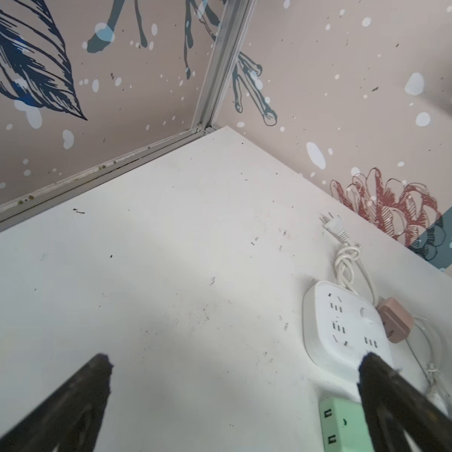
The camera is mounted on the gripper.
Q1. Camera's-eye view: which sideways move, left or right, would risk hitting the power strip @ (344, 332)?
A1. Right.

Q2. Would the green plug be in the half of this photo touching the neighbouring image if the neighbour went on the right?
A2. Yes.

Q3. Rotating the image by a half turn, which half holds the power strip, right or left?
A3. Left.

